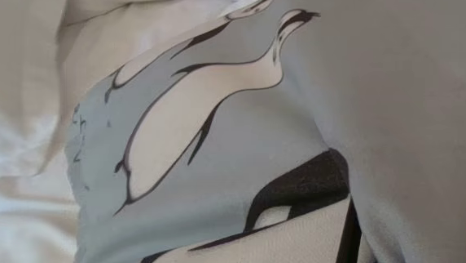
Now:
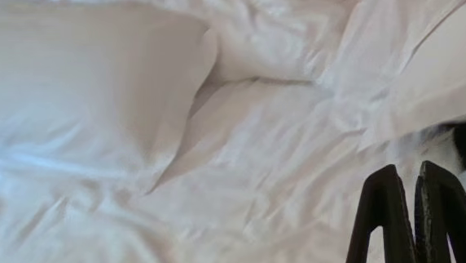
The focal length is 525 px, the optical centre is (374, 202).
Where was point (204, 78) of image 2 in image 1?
[60, 15]
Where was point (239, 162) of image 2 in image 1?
hidden
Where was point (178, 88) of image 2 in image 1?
[30, 32]
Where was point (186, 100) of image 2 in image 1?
[47, 45]
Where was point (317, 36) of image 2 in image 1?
out of view
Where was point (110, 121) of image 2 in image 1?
out of view
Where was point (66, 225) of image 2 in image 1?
out of view
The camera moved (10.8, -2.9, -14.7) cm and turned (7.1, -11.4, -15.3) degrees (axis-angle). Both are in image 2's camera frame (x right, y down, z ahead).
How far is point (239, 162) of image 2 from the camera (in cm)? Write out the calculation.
In image 1: hidden, so can't triangulate
Estimated depth ≈ 91.6 cm
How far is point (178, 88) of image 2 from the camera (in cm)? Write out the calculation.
In image 1: (30, 32)
Lens distortion: small
With the camera's turn undone = (30, 32) rotated by (-7.1, 11.4, 15.3) degrees = (212, 52)
Shift in y = 52 − 88 = -36 px
Pixels from centre = 52 − 202 = -150 px
Depth = (focal length × move down − pixels from centre × move ahead) ÷ shift = (525 × (-2.9) − (-150) × (-14.7)) ÷ (-36) = (-1522.5 − 2205) ÷ (-36) = -3727.5 ÷ (-36) = 103.5 cm
